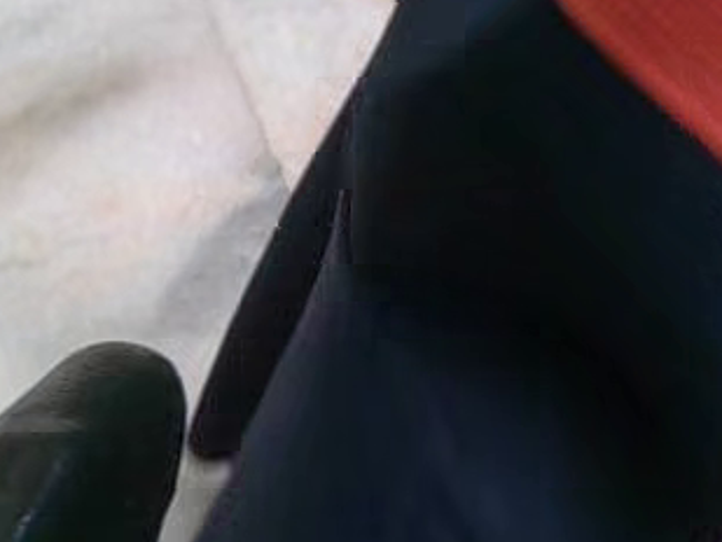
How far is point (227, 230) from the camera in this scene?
859 millimetres

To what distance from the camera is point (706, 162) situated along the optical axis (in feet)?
0.257

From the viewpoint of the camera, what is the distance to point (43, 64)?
0.863 meters

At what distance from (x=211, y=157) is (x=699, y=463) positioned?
82.4cm

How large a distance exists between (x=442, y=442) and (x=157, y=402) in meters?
0.034

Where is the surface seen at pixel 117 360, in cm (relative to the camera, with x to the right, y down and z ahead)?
(-2.4, 0.9, 9.2)

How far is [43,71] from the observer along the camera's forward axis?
0.860 metres

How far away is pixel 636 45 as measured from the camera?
79 mm

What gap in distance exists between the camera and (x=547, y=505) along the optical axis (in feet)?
0.331

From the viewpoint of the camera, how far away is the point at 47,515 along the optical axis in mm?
67

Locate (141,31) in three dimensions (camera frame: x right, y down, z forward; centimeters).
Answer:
(-20.8, -22.7, 91.1)

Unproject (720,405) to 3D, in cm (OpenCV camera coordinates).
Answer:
(3.2, 1.2, 8.2)

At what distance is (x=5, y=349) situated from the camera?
2.466ft

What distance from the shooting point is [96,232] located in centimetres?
81.8

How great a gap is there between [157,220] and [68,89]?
0.146m
